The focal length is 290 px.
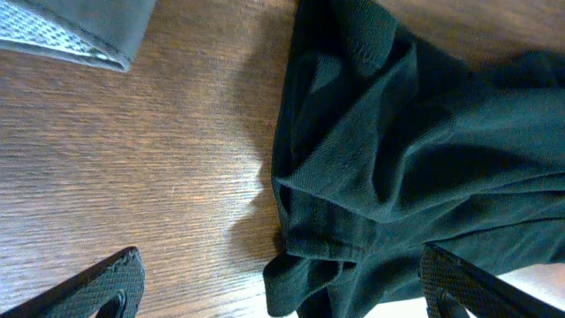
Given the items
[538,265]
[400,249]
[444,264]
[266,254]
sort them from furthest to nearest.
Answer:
[538,265]
[400,249]
[266,254]
[444,264]

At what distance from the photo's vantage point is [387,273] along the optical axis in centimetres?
19.4

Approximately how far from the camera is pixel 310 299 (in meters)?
0.167

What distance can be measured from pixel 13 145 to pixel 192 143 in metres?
0.059

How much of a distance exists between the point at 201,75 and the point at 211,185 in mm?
49

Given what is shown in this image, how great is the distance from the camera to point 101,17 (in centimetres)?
7.8

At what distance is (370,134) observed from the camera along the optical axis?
122 mm

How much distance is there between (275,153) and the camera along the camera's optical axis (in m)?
0.139

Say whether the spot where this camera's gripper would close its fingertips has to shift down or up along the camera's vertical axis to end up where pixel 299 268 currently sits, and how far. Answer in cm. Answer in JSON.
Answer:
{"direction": "down", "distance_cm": 2.1}

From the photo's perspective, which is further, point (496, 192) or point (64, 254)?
point (496, 192)

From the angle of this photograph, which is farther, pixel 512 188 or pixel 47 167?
pixel 512 188

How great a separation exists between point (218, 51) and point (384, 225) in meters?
0.133

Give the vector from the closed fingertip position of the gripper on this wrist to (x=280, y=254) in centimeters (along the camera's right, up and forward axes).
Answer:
(-0.1, -1.7, 5.8)

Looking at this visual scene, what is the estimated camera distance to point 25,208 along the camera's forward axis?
0.104 m

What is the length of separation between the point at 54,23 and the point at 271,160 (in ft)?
0.305

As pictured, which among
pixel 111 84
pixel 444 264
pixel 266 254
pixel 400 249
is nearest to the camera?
pixel 444 264

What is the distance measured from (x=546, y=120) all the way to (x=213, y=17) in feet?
0.752

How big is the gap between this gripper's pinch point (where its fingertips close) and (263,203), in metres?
0.054

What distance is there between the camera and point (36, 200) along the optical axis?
0.105 m

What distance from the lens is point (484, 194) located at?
8.39 inches

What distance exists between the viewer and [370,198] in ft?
0.424

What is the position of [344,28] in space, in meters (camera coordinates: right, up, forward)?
(0.025, 0.053, 0.115)

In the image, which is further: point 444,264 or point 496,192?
point 496,192

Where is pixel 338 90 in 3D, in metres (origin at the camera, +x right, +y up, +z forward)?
(0.023, 0.029, 0.122)

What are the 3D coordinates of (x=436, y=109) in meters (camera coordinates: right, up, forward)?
(0.078, 0.025, 0.145)

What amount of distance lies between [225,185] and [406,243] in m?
0.133

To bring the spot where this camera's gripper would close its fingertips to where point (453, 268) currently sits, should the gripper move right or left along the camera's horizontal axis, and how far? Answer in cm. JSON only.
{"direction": "right", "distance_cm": 4.7}
